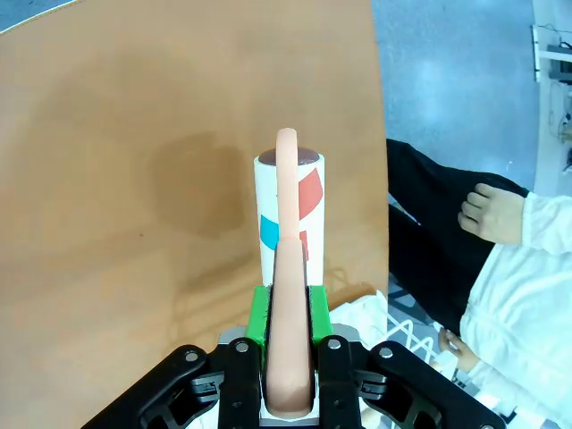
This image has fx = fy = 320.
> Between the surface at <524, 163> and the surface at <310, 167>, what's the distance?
109.0 inches
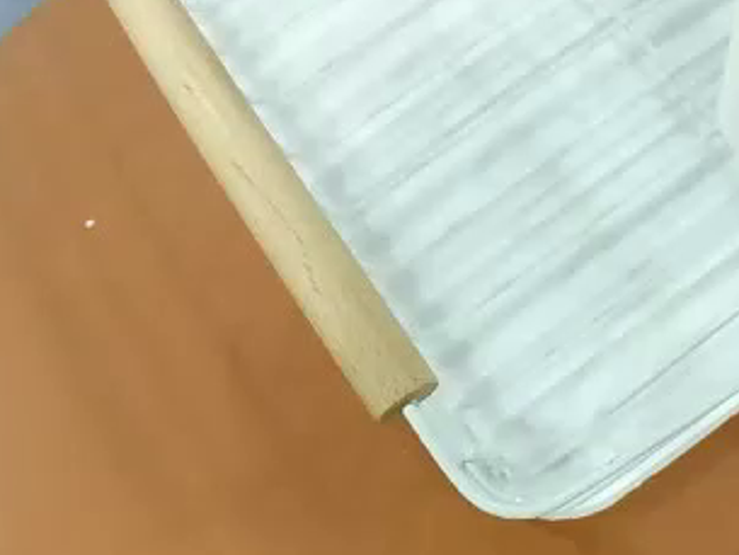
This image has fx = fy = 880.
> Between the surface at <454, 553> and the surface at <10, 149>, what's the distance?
10.0 inches
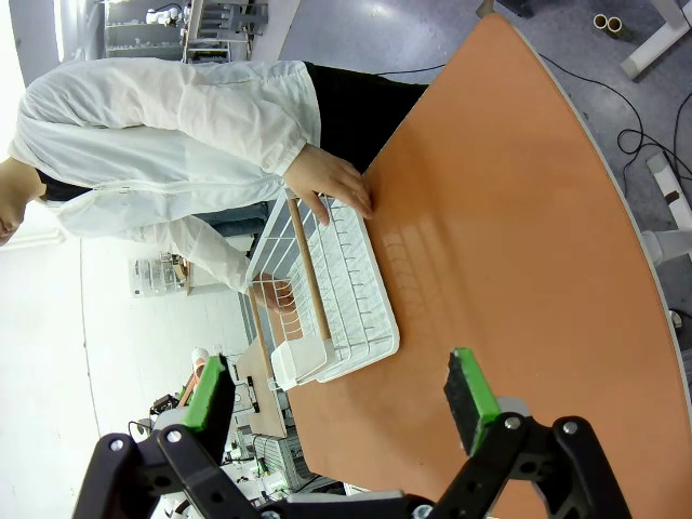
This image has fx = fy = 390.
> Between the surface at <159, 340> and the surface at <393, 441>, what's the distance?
128.6 inches
